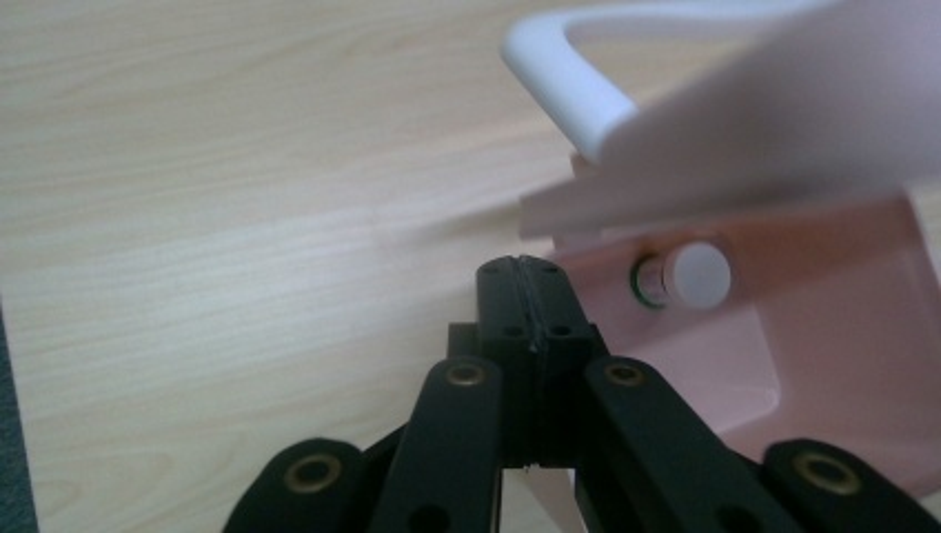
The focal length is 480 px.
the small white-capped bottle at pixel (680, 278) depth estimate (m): 0.292
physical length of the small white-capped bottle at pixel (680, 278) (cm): 6.5
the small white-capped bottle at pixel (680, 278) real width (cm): 3.5
